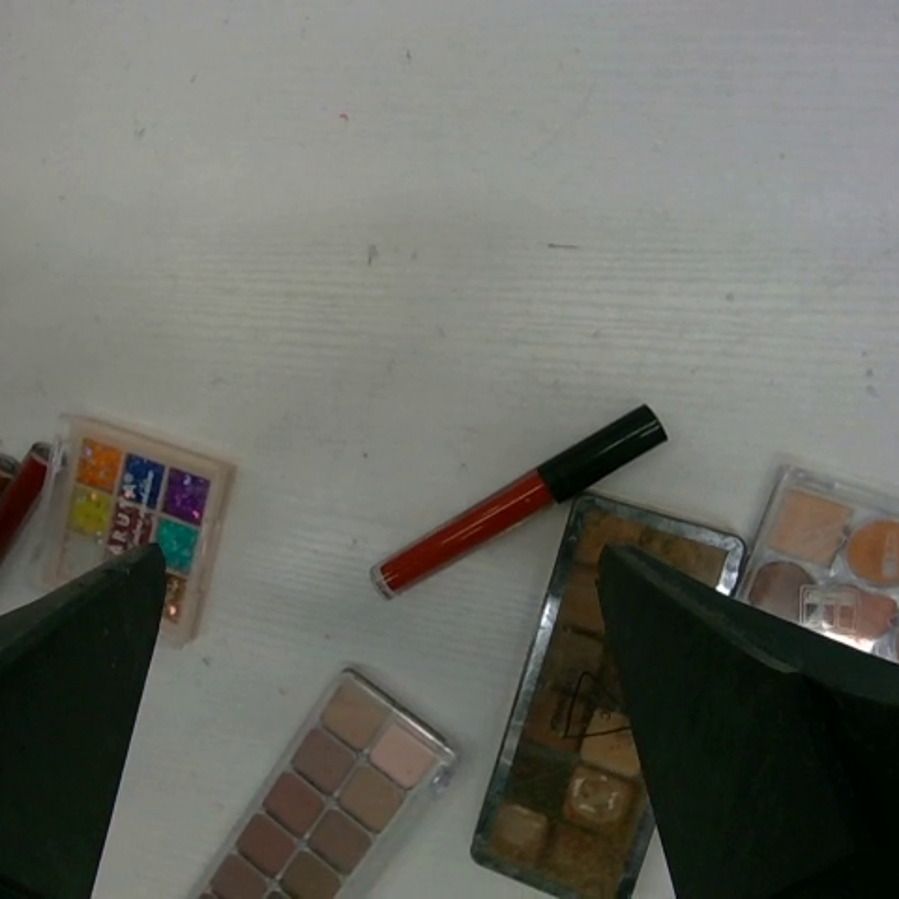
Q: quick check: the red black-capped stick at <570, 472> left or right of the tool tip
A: Right.
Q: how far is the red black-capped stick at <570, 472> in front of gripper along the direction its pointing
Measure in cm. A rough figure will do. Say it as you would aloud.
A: Six centimetres.
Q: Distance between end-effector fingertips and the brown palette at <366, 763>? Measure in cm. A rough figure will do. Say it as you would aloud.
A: Fourteen centimetres.
